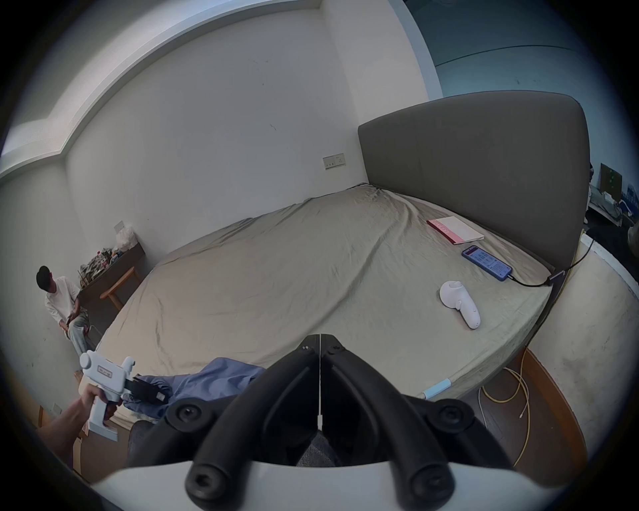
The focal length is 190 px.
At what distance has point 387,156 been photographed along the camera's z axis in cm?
103.2

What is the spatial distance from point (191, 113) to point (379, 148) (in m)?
1.45

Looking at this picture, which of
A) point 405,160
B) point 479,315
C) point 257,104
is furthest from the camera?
point 257,104

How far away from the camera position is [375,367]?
0.30m

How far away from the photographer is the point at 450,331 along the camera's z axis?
0.30 metres

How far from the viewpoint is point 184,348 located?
421 millimetres

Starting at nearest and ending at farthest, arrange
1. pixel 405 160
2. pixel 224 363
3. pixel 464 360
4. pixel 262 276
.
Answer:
pixel 464 360, pixel 224 363, pixel 262 276, pixel 405 160

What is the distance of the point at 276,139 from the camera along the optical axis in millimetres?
1229

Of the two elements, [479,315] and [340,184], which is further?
[340,184]

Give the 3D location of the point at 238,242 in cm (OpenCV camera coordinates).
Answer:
(-48.1, -8.2, 105.4)

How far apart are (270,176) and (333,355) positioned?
1.49 m

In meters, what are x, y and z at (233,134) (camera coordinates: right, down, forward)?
(-0.646, -0.913, 1.140)

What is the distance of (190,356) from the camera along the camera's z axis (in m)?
0.39

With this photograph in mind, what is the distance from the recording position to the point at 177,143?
3.425ft

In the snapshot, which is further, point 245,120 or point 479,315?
point 245,120

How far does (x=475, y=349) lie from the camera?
0.25 metres

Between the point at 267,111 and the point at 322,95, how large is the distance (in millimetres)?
443

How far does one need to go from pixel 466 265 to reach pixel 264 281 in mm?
640

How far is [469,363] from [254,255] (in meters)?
0.85

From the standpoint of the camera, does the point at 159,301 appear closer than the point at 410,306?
No

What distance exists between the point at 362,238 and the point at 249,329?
50.8 centimetres

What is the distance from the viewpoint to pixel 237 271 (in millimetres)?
747

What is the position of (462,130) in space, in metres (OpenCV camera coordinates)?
(0.506, -0.446, 0.444)
